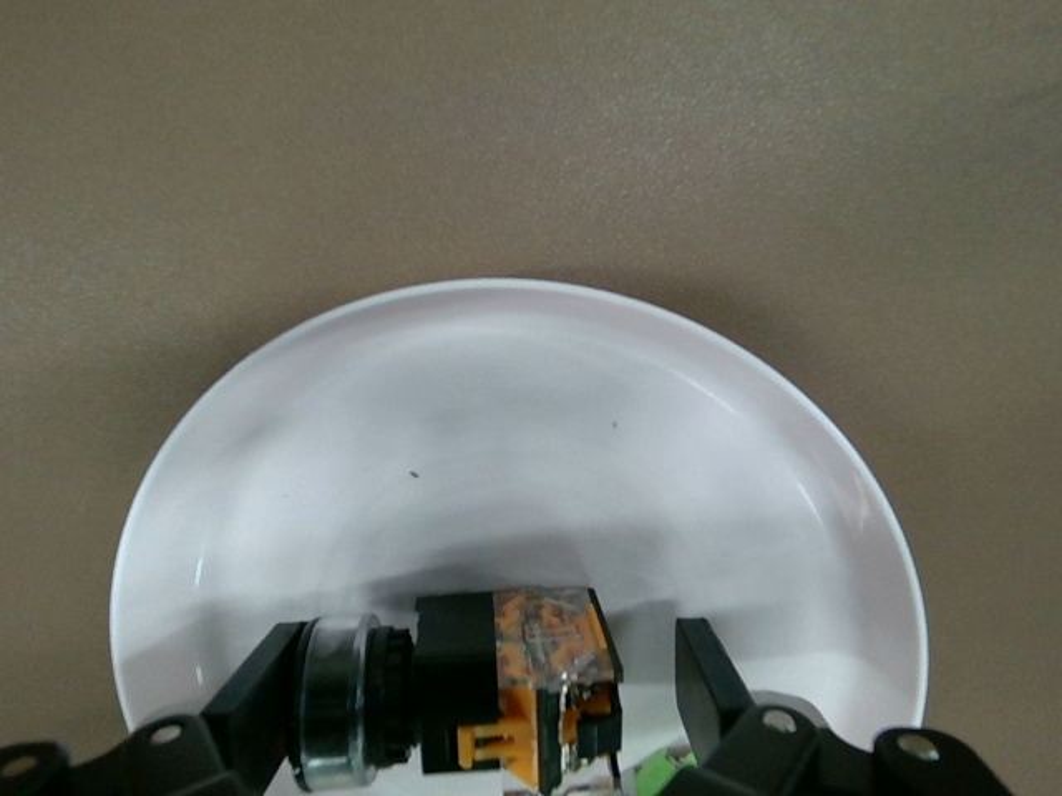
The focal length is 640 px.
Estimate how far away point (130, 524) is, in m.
0.139
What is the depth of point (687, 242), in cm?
14.0
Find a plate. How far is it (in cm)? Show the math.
Location: (462, 435)
Opposite edges: (140, 488), (906, 547)
Span in pixels = √((906 − 140)² + (547 − 488)²) = 768 px
Real span ≈ 16.3 cm
Depth = focal length × real span ÷ span in pixels = 640 × 16.3 ÷ 768 = 13.6 cm
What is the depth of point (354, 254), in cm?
14.5
